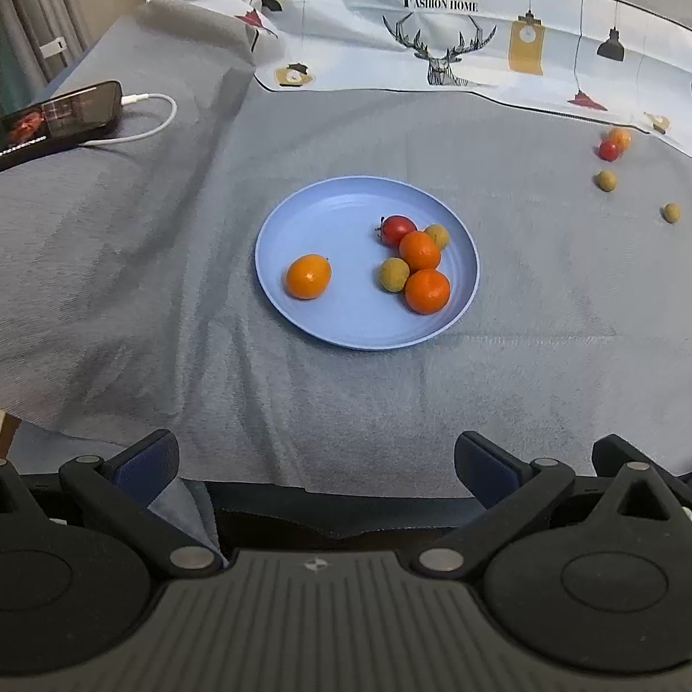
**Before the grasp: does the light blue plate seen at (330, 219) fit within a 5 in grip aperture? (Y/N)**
N

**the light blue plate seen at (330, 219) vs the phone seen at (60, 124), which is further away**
the light blue plate

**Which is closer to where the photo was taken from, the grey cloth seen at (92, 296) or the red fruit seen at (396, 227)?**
the grey cloth

